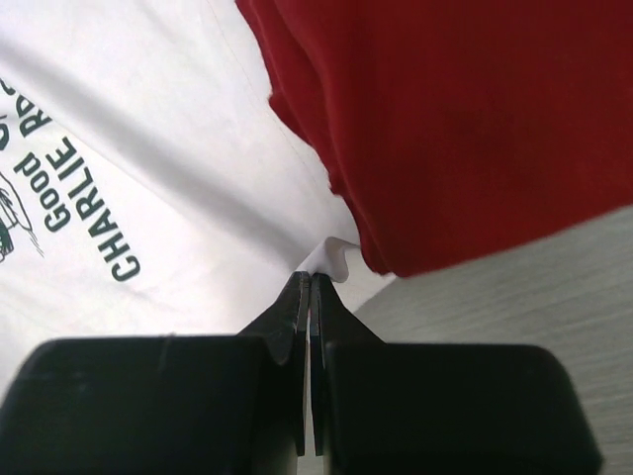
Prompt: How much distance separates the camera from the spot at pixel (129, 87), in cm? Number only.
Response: 23.2

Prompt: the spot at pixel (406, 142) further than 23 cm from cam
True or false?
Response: false

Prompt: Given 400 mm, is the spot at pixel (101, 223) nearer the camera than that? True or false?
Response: true

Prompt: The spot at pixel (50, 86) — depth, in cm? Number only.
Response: 25.1

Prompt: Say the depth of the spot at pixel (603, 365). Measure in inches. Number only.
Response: 7.0

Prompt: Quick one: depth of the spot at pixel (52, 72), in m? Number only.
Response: 0.247

